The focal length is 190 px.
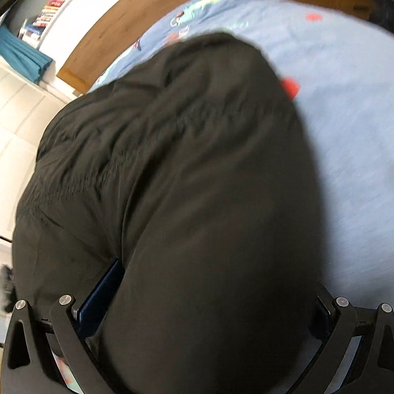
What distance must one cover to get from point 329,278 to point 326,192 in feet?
0.148

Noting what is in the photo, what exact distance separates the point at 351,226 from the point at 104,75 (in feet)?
3.873

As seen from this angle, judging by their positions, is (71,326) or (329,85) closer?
(71,326)

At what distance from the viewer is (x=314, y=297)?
0.062 m

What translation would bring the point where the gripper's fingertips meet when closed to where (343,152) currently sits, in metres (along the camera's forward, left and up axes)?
(-0.044, -0.080, 0.071)

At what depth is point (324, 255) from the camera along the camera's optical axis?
0.072 meters

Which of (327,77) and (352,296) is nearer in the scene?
(352,296)

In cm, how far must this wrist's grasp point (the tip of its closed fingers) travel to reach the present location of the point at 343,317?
9.8

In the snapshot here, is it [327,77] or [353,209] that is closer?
[353,209]

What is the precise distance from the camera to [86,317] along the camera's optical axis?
5.6 centimetres

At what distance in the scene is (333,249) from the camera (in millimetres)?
70

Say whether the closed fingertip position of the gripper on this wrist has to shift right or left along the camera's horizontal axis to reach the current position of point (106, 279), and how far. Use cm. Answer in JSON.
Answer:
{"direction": "left", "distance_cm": 5.2}

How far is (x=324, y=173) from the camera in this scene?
0.087 m

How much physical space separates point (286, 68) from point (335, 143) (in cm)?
10.8

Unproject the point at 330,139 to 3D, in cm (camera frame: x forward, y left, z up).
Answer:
(9.1, -8.3, 3.8)

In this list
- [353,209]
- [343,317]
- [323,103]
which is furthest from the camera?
[323,103]

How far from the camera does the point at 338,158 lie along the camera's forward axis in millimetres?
84

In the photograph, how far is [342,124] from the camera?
0.088 m

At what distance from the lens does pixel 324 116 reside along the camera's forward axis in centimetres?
9.8

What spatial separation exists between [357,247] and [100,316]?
128mm

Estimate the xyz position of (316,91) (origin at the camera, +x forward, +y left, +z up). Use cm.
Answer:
(10.9, -9.4, 8.6)

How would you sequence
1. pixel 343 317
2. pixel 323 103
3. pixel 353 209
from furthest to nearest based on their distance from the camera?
1. pixel 323 103
2. pixel 353 209
3. pixel 343 317

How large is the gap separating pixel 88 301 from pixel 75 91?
6.462ft

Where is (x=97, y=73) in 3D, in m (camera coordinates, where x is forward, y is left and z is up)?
(1.145, 0.830, 1.038)

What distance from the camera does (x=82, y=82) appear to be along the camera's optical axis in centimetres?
117.2
